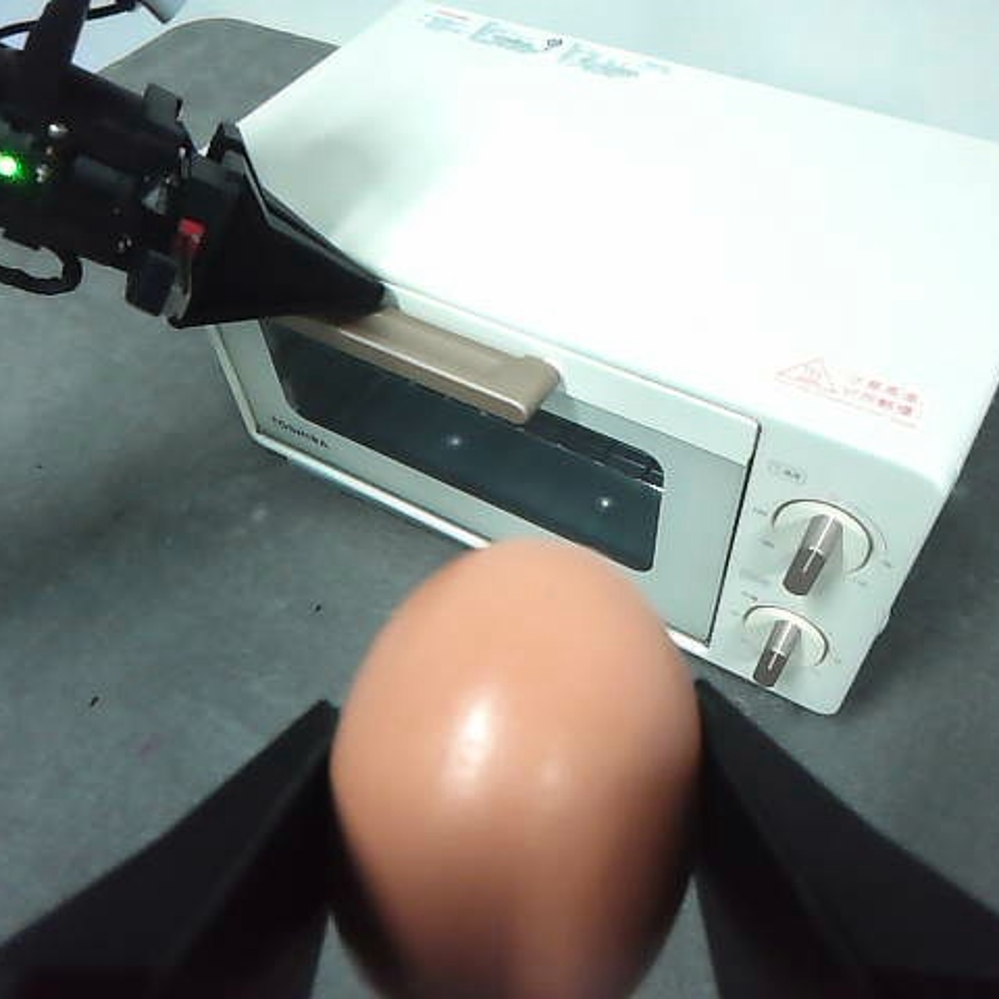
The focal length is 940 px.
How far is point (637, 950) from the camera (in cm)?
9.3
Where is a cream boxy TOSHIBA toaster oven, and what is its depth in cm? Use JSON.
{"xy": [696, 331], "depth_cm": 35.5}
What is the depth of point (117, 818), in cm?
45.0
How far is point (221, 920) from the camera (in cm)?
7.8
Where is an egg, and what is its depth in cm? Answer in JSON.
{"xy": [517, 754], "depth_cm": 8.9}
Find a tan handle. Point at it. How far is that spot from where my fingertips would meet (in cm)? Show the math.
Where the fingertips would meet: pixel (515, 722), depth: about 12.3 cm
Tan handle: pixel (411, 348), depth: about 38.1 cm
Ahead = object depth - fingertip depth = 38.1 - 12.3 = 25.8 cm
Right of the fingertips: about -4.0 cm
Down from the fingertips: about -9.0 cm
Straight-line distance = sqrt(ahead^2 + right^2 + down^2) = sqrt(25.8^2 + (-4.0)^2 + (-9.0)^2) = 27.6 cm
